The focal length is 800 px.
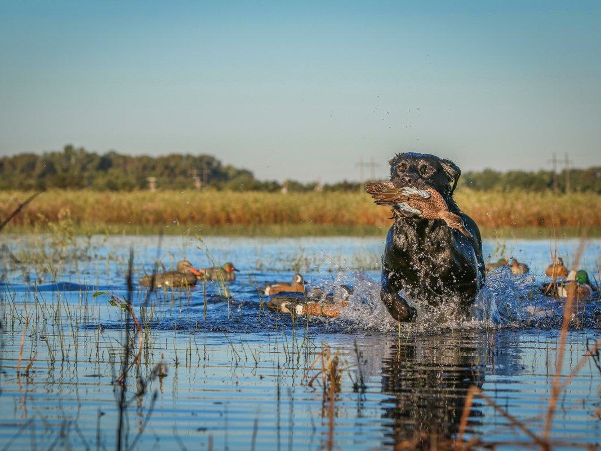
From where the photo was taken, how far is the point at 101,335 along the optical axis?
6.59m

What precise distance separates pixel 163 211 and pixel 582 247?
80.1 feet

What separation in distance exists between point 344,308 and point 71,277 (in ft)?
17.6

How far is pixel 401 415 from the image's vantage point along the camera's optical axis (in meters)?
4.15

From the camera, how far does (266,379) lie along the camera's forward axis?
16.5 ft

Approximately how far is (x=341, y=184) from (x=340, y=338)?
3805 centimetres

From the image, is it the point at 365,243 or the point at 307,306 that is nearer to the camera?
the point at 307,306

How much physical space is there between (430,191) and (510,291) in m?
2.60

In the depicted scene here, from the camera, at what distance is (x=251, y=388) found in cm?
478

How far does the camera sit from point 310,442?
12.2 ft

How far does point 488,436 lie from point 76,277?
9048mm

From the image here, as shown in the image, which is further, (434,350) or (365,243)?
(365,243)

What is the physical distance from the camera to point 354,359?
18.6 feet

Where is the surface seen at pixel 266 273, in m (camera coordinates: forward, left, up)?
(13.28, 0.56, -0.79)

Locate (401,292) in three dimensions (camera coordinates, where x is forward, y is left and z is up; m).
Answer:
(7.49, -0.95, -0.63)

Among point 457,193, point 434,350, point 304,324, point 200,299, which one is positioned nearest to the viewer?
point 434,350

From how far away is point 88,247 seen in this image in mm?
14583

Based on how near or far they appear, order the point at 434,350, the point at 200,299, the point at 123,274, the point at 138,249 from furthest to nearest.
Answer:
the point at 138,249, the point at 123,274, the point at 200,299, the point at 434,350

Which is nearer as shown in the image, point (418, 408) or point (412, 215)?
point (418, 408)

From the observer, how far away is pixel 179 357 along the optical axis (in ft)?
18.9

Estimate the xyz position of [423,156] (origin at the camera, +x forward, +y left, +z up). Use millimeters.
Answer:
(6889, -1059, 595)

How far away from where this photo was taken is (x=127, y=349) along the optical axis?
3.85 meters

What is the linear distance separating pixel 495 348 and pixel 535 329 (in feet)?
4.31
